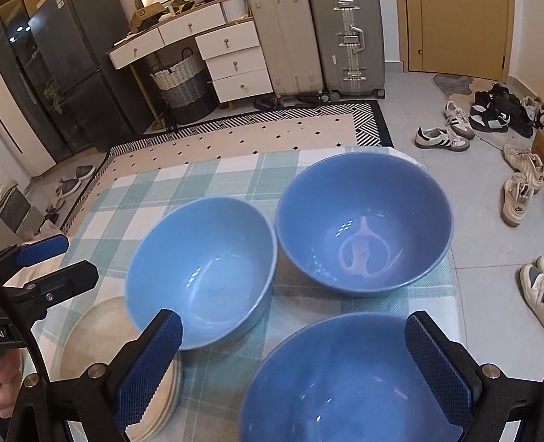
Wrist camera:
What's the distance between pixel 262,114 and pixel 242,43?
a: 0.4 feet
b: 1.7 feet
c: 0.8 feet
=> b: 1.7 feet
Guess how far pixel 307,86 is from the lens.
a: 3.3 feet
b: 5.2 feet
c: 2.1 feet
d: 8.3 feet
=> b: 5.2 feet
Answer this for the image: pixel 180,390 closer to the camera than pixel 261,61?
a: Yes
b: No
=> a: Yes
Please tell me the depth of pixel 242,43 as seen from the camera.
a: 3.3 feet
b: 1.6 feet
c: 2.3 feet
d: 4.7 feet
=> d: 4.7 feet
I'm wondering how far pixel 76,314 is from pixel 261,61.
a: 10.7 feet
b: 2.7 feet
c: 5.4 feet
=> c: 5.4 feet
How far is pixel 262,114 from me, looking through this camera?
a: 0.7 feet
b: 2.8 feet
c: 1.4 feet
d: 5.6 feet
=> d: 5.6 feet
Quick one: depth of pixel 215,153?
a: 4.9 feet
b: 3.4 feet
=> a: 4.9 feet
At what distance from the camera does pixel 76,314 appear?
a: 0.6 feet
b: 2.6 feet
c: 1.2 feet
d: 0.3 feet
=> c: 1.2 feet
